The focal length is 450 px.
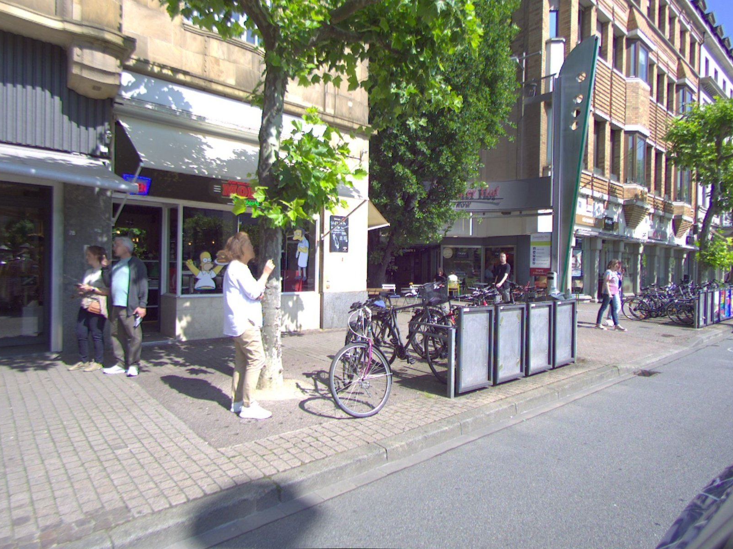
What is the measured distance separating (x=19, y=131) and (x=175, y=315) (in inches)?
130

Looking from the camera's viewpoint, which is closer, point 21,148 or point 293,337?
point 21,148

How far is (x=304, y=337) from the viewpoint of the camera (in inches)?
334

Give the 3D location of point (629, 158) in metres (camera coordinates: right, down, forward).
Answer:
(12.59, -5.36, 22.25)

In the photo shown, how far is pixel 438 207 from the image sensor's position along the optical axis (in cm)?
1348

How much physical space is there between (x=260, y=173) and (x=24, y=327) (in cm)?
582

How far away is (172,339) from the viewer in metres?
7.48

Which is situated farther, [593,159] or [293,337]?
[593,159]

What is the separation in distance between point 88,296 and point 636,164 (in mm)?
22127

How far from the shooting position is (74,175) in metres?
4.79

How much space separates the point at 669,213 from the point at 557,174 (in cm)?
1241

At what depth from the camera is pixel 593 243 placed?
18.9 m

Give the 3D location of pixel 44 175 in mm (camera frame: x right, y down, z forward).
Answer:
(-3348, -988, 4587)

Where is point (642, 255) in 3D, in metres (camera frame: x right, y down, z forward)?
(13.11, -0.88, 22.22)

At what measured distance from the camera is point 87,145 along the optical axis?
251 inches

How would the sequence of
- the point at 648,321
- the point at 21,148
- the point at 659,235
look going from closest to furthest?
the point at 21,148 → the point at 648,321 → the point at 659,235

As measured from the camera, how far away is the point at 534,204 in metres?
16.5

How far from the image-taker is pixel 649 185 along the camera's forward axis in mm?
23246

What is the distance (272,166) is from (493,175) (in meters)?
15.7

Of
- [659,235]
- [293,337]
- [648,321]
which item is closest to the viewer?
[293,337]

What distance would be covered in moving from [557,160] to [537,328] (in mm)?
11721

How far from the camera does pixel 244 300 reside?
4.34 m

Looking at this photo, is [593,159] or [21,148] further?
[593,159]
